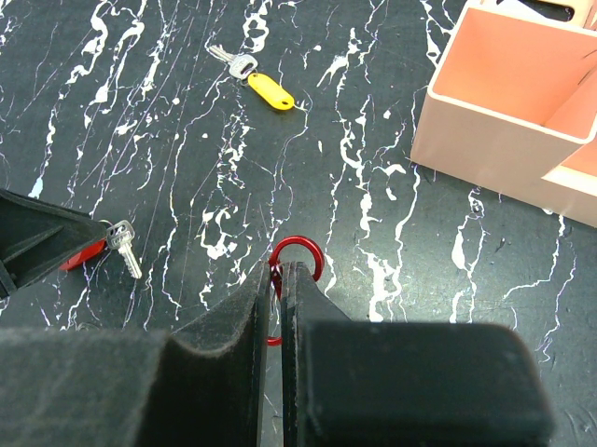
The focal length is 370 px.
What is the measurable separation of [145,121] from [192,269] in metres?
0.148

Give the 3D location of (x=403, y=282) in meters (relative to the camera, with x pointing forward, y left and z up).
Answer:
(0.262, -0.075, -0.040)

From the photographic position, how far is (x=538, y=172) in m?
0.220

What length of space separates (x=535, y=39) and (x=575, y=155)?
0.081 metres

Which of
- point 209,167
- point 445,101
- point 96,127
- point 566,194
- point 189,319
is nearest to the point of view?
point 445,101

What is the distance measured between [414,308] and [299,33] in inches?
10.06

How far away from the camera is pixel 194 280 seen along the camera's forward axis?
0.949 ft

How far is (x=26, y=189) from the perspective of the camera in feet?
1.110

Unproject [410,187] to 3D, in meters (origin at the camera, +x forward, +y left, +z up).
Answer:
(0.278, -0.085, 0.030)

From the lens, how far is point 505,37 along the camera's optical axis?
214 mm

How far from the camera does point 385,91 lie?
0.301 metres

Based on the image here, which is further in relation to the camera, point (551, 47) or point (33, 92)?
point (33, 92)

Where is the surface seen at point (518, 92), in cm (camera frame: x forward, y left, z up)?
(24.7, -14.9, 9.2)

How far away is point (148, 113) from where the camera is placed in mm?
336

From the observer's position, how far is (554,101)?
24.0 cm

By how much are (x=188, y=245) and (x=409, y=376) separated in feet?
0.916

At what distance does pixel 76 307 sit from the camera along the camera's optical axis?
11.83 inches

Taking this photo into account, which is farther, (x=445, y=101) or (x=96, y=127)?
(x=96, y=127)

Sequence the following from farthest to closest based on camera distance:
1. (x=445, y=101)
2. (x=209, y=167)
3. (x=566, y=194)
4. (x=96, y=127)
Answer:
1. (x=96, y=127)
2. (x=209, y=167)
3. (x=566, y=194)
4. (x=445, y=101)

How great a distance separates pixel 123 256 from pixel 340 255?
7.07 inches

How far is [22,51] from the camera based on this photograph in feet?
1.253

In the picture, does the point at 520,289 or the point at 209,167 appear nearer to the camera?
the point at 520,289

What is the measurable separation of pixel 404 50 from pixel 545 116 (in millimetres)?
122
